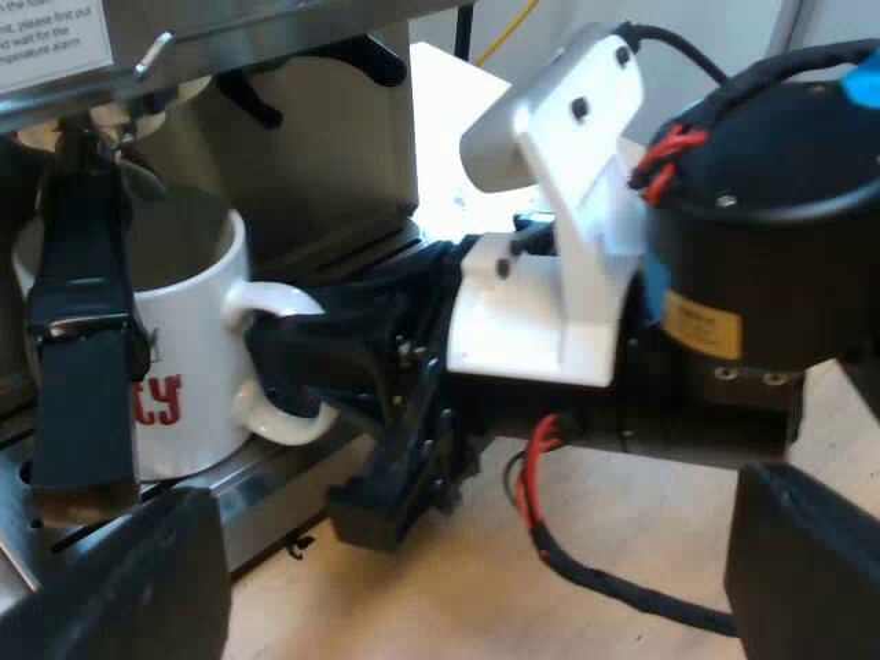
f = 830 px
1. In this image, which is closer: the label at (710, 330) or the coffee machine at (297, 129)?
The label.
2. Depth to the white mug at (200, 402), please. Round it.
33 centimetres.
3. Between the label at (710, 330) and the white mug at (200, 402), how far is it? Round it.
20 centimetres.
